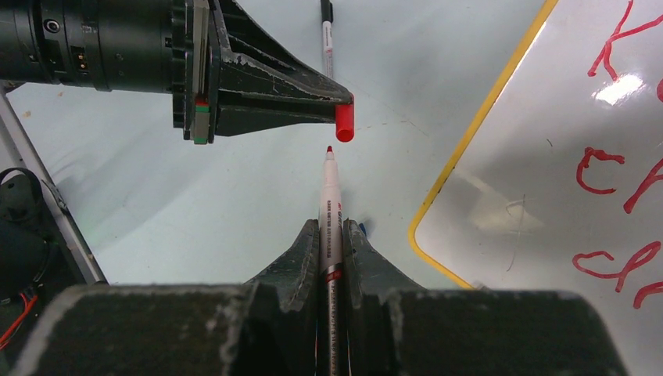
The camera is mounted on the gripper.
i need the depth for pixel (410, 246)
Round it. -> Close to 28 centimeters.
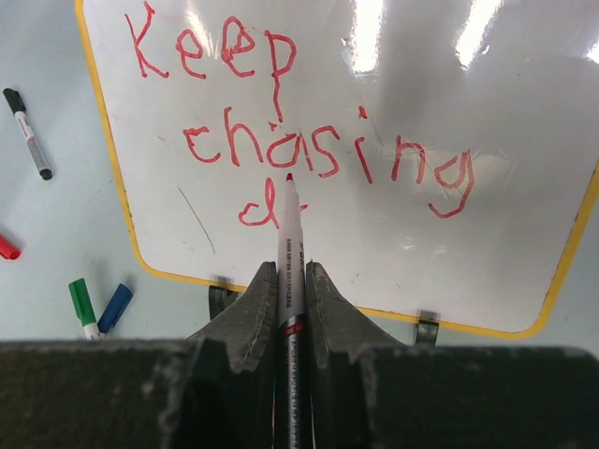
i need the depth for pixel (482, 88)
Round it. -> Close to 21 centimeters.
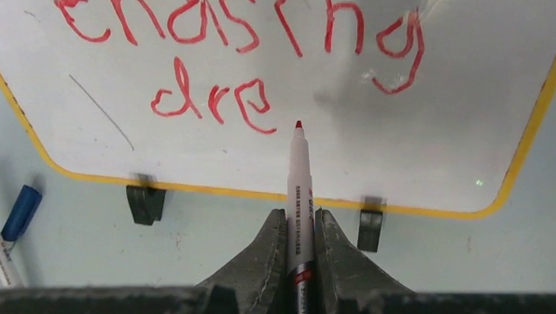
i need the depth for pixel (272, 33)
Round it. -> Close to 19 centimeters.
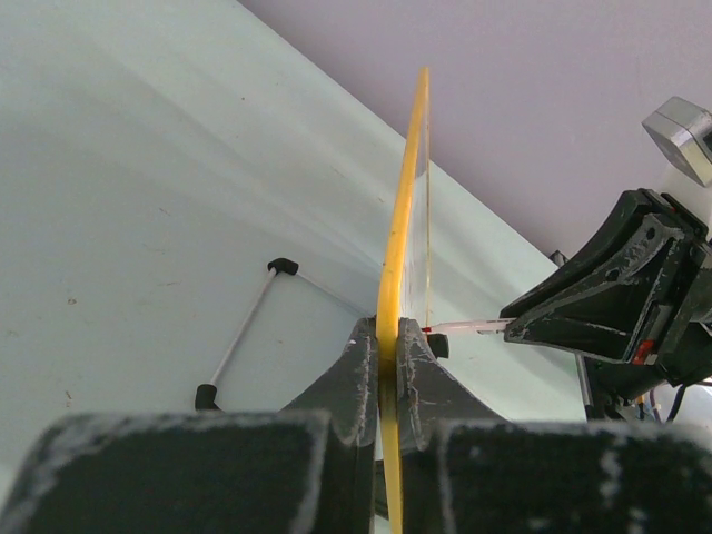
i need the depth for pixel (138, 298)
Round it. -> Close to 30 centimeters.
